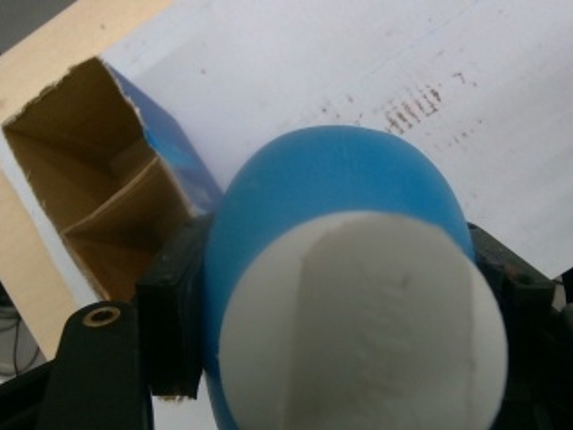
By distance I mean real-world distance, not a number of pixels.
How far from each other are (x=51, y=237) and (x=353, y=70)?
1.342ft

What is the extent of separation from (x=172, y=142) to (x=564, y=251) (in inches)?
16.76

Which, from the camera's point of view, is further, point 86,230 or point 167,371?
point 86,230

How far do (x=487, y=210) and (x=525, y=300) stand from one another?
39.8 centimetres

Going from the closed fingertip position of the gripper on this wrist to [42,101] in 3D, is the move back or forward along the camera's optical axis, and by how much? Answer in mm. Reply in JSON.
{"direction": "forward", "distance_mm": 188}

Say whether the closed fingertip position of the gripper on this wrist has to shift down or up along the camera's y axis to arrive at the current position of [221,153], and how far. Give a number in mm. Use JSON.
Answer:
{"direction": "up", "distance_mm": 79}

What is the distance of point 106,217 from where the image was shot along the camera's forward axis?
31.0cm

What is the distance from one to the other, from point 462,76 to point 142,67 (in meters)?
0.372

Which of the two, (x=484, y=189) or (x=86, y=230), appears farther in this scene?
(x=484, y=189)

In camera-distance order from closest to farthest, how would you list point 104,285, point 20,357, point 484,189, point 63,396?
1. point 63,396
2. point 104,285
3. point 484,189
4. point 20,357

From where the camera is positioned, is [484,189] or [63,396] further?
[484,189]

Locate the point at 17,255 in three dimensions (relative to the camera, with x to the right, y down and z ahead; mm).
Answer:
(-334, 50, 476)

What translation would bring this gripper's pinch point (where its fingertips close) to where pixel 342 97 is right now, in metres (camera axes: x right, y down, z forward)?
(0.054, -0.140, 0.329)

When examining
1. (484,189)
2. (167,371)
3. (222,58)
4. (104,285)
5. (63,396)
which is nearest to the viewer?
(63,396)

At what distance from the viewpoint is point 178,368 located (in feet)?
0.244

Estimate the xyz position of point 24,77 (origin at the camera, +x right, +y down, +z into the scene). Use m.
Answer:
(-0.330, -0.172, 0.482)

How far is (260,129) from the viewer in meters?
0.449

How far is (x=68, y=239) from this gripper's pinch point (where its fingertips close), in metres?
0.253

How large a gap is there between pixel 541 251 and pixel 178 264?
0.456 metres

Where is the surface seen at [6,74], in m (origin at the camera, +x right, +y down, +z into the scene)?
(-0.354, -0.178, 0.484)

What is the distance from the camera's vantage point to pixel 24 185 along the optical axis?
46.8 centimetres

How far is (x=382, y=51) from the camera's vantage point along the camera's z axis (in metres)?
0.439

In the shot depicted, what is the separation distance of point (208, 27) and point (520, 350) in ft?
1.564

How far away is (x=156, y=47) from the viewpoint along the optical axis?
0.463 metres

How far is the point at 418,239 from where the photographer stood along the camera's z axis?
0.193 ft

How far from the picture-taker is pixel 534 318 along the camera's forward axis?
0.072m

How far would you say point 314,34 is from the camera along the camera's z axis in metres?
0.446
